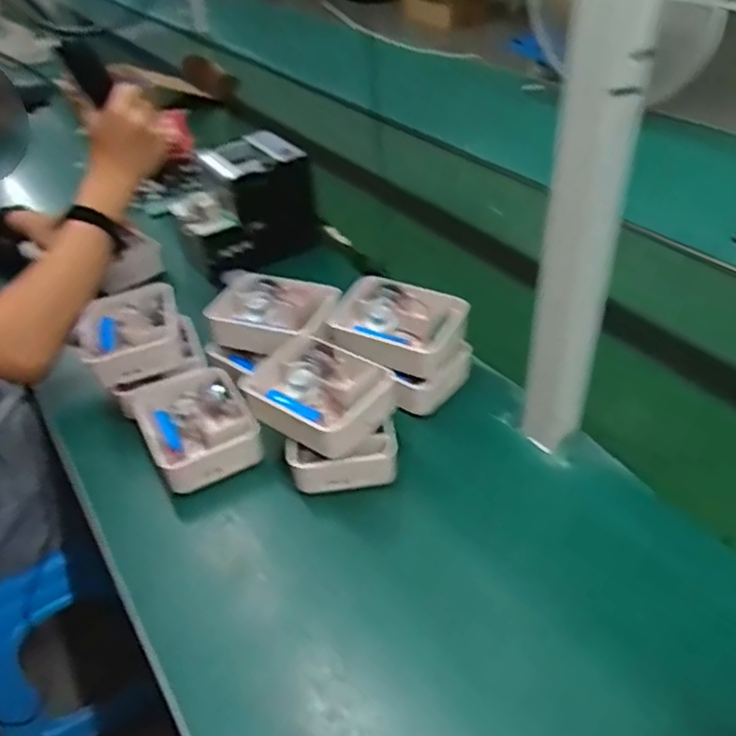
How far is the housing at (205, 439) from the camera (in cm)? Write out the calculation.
Opposite edges: (177, 375), (223, 479)
Physical size ≈ 12.1 cm
Apparent size = √((223 − 177)² + (479 − 375)²) = 114 px
Focal length ≈ 670 px
Depth = focal length × physical size ÷ apparent size = 670 × 12.1 ÷ 114 = 71.1 cm
